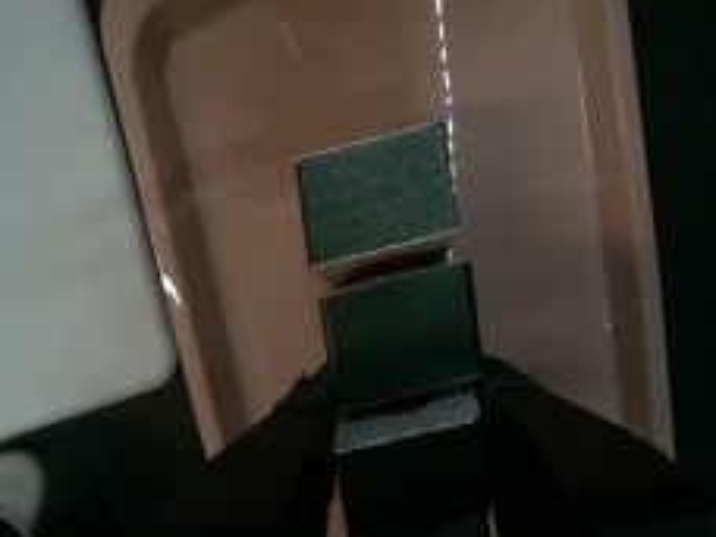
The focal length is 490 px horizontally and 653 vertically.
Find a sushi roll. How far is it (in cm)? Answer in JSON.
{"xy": [403, 334], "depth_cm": 10.6}
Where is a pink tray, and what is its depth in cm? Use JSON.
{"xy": [199, 208], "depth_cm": 16.2}
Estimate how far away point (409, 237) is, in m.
0.106
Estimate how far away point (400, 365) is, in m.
0.107
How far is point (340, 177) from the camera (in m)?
0.106
